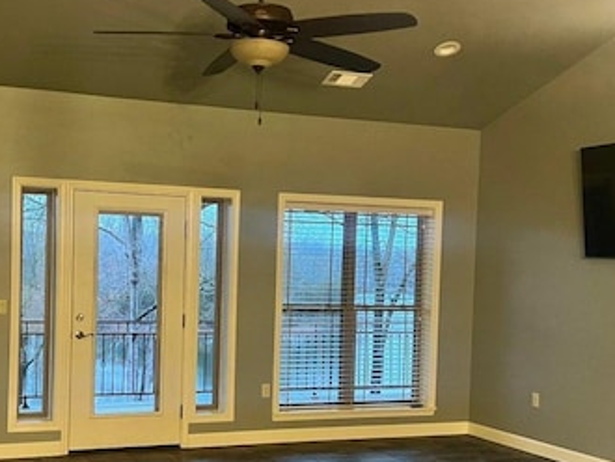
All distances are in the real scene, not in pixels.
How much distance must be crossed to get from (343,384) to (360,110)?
7.54 ft

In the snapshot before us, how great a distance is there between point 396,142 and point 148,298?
252 cm

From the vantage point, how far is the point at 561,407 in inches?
251

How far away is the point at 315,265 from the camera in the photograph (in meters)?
6.84

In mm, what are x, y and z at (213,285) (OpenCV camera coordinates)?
(-760, 443, 6462)

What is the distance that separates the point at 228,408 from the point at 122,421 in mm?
867

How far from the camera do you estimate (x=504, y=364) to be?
22.9 ft

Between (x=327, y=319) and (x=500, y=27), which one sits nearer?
(x=500, y=27)

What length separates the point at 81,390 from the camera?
19.1 feet

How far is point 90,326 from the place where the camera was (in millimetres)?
5865

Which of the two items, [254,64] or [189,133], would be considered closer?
[254,64]

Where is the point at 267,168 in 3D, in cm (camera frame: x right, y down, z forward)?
(-33, -49, 653)

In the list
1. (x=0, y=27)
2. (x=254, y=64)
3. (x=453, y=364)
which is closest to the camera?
(x=254, y=64)

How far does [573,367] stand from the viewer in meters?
6.31

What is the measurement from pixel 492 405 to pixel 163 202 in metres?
3.31

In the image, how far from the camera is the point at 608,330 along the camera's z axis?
6080 millimetres

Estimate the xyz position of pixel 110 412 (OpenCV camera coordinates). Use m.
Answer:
(-1.49, 1.38, 5.93)

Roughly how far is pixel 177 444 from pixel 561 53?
406 cm

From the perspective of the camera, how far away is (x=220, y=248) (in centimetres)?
647

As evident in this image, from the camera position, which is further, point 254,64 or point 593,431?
point 593,431

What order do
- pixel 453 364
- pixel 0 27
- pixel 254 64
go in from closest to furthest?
pixel 254 64 < pixel 0 27 < pixel 453 364

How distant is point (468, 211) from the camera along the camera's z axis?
7.38 metres

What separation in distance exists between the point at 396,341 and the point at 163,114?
2.83m
